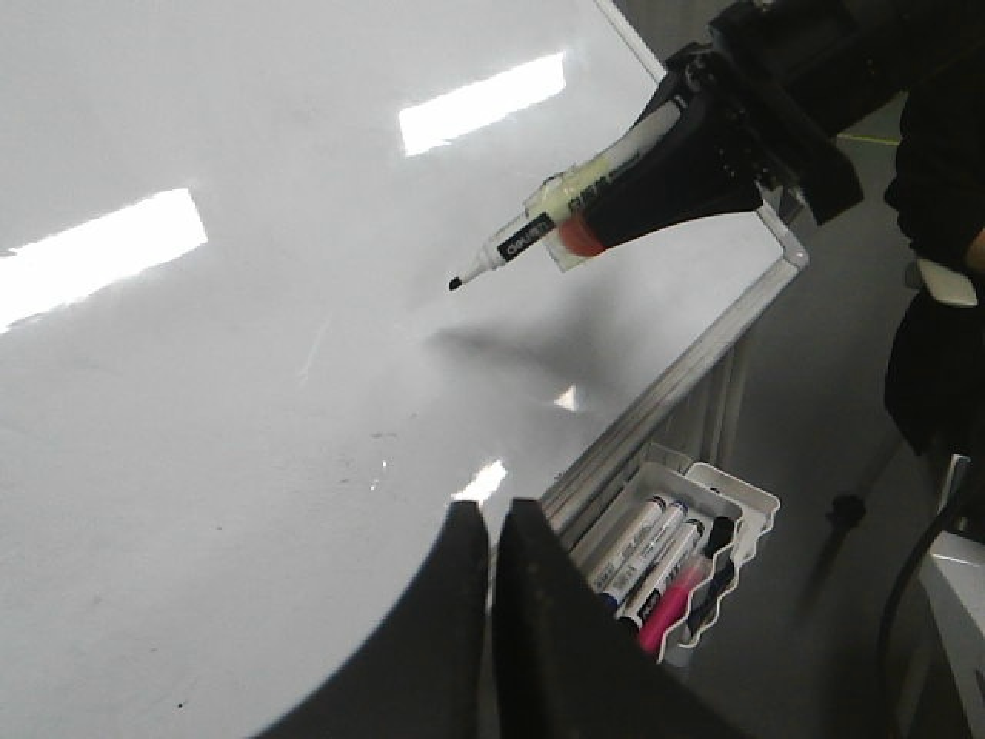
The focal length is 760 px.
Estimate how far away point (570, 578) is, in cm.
8.8
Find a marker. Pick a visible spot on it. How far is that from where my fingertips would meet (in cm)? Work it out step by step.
Where the fingertips would meet: at (490, 554), depth ≈ 11.6 cm
Marker: at (565, 193), depth ≈ 33.7 cm
Ahead = object depth - fingertip depth = 33.7 - 11.6 = 22.1 cm
Right of the fingertips ≈ 3.2 cm
Down from the fingertips ≈ -9.8 cm
Straight-line distance = sqrt(ahead^2 + right^2 + down^2) = sqrt(22.1^2 + 3.2^2 + (-9.8)^2) = 24.4 cm
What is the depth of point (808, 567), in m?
1.432
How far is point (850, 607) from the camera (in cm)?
137.1
